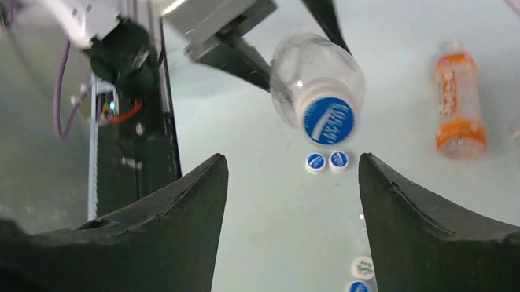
Q1. to bring the plain white cap seen at (362, 268) to the blue-topped cap seen at (327, 119), closer to camera or farther from camera?
A1. Closer

Q2. Quick one: left or right to line the gripper up with the plain white cap seen at (362, 268)?
A2. Right

Q3. Answer left or right: which side of the blue-topped cap seen at (327, 119) is the hand on in the photo?
A3. Left

